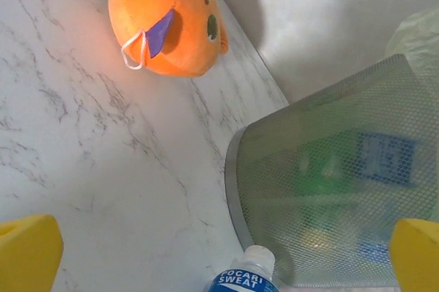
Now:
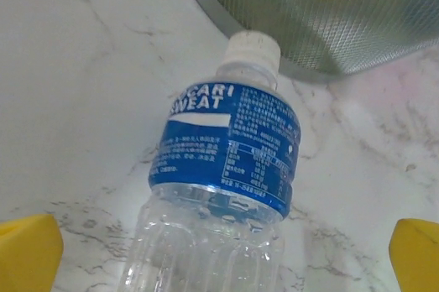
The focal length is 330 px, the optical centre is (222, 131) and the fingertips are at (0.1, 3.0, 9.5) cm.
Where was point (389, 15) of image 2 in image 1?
[329, 265]
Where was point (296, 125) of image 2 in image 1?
out of view
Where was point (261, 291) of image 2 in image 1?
out of view
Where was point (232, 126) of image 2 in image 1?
out of view
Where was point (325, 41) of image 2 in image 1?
[295, 265]
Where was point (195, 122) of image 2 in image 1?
out of view
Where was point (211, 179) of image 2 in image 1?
out of view
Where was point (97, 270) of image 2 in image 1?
out of view
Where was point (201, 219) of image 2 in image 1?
out of view
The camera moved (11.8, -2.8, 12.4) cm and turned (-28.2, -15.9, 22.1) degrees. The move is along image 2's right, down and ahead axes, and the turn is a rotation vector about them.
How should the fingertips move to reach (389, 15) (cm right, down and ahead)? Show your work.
Match in image 1: (329, 265)
Lens distortion: small
Corrected for the turn = (329, 265) rotated by (28.2, 15.9, -22.1) degrees = (452, 31)
Shift in x = 452 - 389 = 63 px
Pixels from centre = 452 - 222 = 230 px
Depth = (focal length * move right - pixels from centre * move ahead) / shift = (330 * 11.8 - 230 * 12.4) / 63 = (3894 - 2852) / 63 = 1042 / 63 = 16.5 cm
Right of the camera: about 8.5 cm
Down from the camera: about -5.9 cm
Offset = (right, down, depth) - fingertips = (8.5, -5.9, 16.5) - (0.1, 3.0, 9.5) = (8.4, -8.9, 7.0) cm
Would the fingertips close on that exact spot? no
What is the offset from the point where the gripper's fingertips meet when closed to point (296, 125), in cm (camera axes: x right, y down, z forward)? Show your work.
Match in image 1: out of view, so can't triangulate
Estimated depth: about 14.9 cm
Right of the camera = (x - centre x) * depth / focal length = (296 - 222) * 14.9 / 330 = 3.3 cm
Down from the camera = (y - centre y) * depth / focal length = (125 - 131) * 14.9 / 330 = -0.3 cm
Offset = (right, down, depth) - fingertips = (3.3, -0.3, 14.9) - (0.1, 3.0, 9.5) = (3.2, -3.3, 5.4) cm
Would the fingertips close on that exact spot? no
